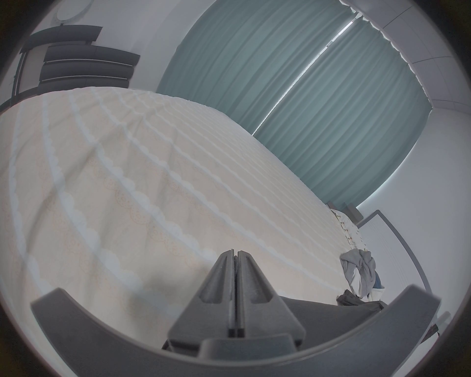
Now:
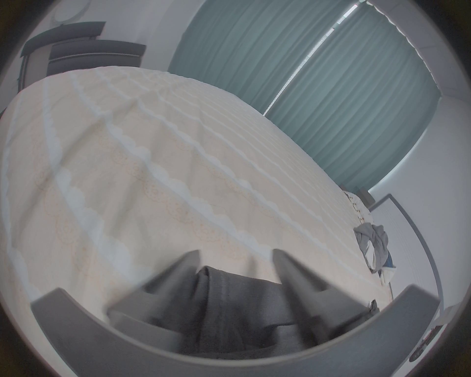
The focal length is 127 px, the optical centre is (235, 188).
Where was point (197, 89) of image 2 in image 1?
[179, 111]
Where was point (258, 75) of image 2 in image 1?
[249, 92]
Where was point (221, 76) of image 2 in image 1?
[212, 91]
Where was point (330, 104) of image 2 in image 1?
[320, 122]
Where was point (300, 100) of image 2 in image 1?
[290, 118]
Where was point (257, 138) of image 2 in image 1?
[238, 172]
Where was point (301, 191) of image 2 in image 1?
[282, 236]
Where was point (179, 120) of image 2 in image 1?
[141, 170]
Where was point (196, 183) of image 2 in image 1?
[150, 268]
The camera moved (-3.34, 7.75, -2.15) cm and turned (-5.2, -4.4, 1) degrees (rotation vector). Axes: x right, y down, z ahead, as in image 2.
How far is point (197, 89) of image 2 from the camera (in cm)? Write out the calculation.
In image 1: (179, 111)
Lens distortion: too large to triangulate
Depth by eye ≈ 42.9 cm
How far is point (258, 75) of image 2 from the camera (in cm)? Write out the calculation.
In image 1: (249, 92)
Lens distortion: too large to triangulate
Depth by eye ≈ 113.1 cm
